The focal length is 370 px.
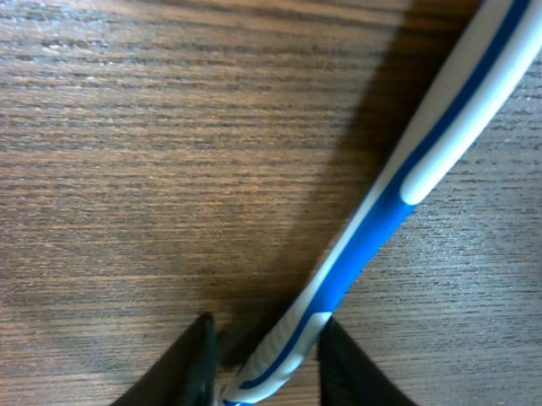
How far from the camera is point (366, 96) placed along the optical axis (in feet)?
0.22

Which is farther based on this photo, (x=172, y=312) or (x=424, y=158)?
(x=172, y=312)

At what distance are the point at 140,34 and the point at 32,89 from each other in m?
0.02

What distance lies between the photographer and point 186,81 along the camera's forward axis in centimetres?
6.4

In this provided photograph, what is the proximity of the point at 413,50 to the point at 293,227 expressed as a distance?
0.04 metres

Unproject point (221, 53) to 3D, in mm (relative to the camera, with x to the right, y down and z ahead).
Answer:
(-8, -26, 62)

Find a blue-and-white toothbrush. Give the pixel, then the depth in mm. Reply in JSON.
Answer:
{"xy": [403, 193], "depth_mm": 66}

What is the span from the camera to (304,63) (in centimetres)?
6.4

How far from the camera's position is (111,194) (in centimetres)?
7.4

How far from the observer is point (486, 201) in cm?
8.3

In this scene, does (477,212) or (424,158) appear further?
(477,212)

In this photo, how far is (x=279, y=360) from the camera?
89 millimetres

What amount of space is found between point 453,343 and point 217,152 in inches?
3.58

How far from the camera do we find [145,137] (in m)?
0.07

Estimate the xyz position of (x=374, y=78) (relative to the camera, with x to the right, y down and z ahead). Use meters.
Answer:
(0.019, -0.023, 0.066)

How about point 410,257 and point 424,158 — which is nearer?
point 424,158

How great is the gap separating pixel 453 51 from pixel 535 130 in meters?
0.03

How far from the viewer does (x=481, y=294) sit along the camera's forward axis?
9.9cm
